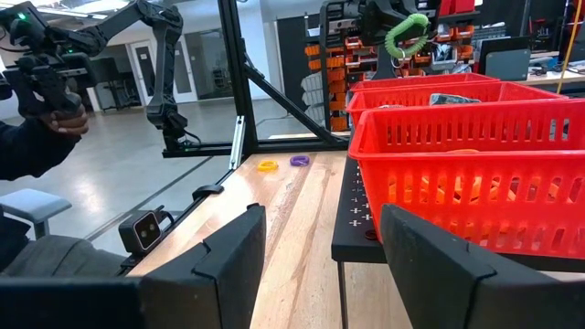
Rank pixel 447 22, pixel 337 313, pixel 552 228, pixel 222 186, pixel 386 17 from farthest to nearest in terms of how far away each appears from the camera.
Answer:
pixel 447 22, pixel 222 186, pixel 386 17, pixel 337 313, pixel 552 228

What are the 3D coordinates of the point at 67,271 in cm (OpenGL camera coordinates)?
(-34.3, -16.0, -44.7)

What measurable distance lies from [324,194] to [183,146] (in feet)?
2.005

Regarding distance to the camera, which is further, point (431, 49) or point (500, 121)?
point (431, 49)

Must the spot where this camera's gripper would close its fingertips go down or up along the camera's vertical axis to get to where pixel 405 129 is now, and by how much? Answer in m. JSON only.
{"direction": "up", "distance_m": 0.047}

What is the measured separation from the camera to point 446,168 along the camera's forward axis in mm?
151

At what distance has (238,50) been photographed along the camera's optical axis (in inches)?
29.16

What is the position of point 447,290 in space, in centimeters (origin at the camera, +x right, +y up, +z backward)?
(3.5, -2.8, -6.8)

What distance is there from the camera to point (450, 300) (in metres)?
0.067

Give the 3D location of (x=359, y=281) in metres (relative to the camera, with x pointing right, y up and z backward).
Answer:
(0.075, -0.134, -0.344)

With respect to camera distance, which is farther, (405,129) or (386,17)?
(386,17)

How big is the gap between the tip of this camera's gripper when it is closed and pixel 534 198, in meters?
0.124

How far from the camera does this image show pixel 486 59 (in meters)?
1.916

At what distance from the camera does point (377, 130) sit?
0.241m

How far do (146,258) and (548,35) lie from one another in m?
4.762

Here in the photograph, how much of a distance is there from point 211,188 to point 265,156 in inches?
8.62

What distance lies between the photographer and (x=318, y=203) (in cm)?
53.2

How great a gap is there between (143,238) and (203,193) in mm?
200

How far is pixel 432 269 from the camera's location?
0.073 metres

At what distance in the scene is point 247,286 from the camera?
3.18 inches

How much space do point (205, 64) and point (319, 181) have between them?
14.248 ft

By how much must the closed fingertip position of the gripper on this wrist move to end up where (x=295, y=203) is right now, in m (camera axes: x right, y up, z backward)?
(-0.008, -0.049, -0.432)

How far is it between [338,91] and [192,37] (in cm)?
258.8

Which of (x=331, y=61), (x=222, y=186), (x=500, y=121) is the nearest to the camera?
(x=500, y=121)

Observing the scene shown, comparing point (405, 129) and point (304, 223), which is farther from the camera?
point (304, 223)

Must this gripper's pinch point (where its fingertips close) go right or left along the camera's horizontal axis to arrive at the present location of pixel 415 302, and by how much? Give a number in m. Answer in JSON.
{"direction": "right", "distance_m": 0.023}

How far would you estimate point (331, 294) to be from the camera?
331 millimetres
